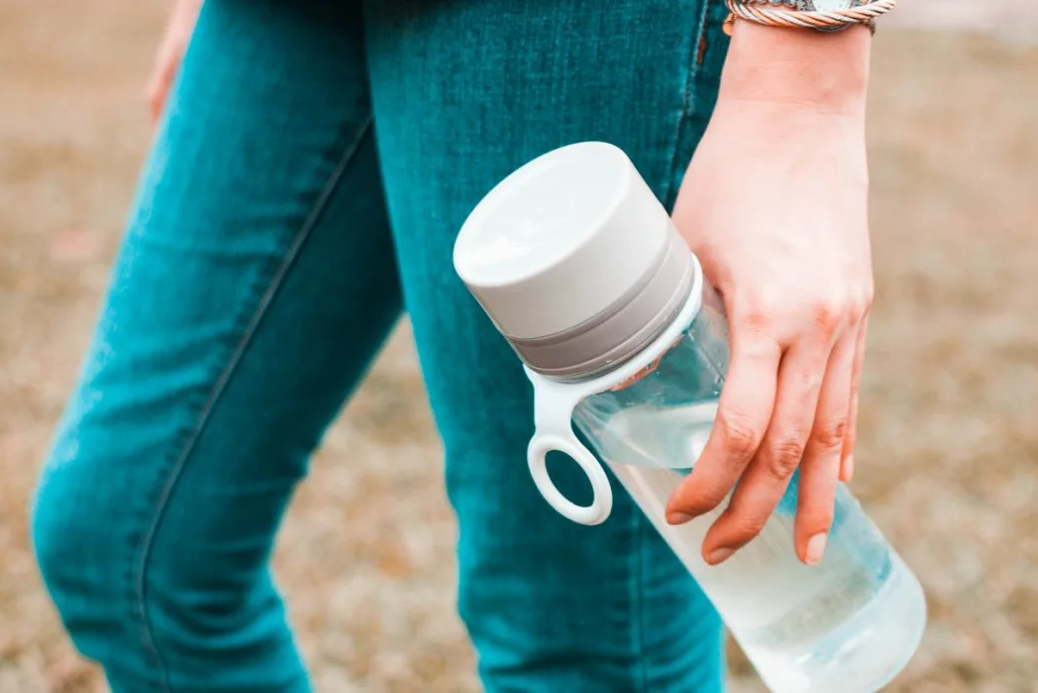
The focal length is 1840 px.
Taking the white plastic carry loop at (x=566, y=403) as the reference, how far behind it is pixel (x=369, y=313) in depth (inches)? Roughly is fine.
8
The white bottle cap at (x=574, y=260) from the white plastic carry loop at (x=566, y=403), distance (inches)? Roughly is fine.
2
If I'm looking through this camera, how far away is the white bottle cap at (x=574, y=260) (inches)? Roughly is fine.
23
